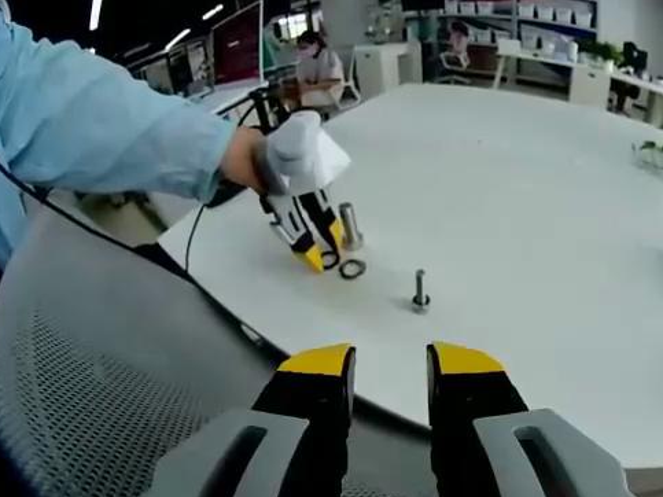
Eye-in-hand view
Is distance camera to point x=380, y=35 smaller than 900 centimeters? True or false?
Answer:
true
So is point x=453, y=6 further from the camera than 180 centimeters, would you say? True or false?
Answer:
true
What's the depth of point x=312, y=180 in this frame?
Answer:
Looks like 26.7 centimeters.
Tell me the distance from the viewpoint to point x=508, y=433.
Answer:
5.0 centimeters or so.
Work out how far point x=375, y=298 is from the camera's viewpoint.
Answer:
Maybe 33.9 centimeters.
